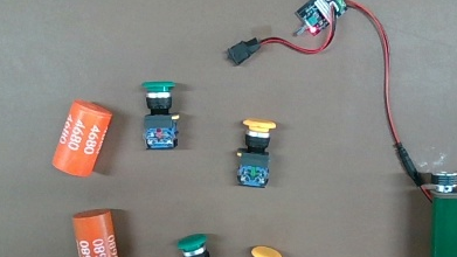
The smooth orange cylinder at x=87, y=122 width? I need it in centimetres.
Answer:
4.4cm
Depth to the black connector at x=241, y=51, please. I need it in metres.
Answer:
0.526m
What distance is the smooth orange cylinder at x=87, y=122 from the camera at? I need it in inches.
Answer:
20.2in
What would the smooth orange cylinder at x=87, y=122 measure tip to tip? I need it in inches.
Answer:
3.4in
